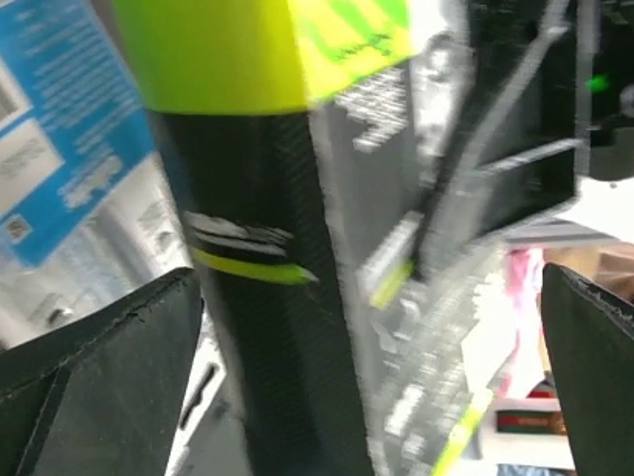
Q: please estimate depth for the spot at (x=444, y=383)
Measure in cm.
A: 19.3cm, roughly.
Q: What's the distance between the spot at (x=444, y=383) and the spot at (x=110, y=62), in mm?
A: About 164mm, straight-line.
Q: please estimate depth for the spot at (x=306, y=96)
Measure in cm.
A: I'd estimate 12.1cm.
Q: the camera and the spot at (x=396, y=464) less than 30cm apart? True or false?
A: true
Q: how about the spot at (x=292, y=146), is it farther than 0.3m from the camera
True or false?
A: false
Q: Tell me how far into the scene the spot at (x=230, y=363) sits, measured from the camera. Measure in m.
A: 0.167m.
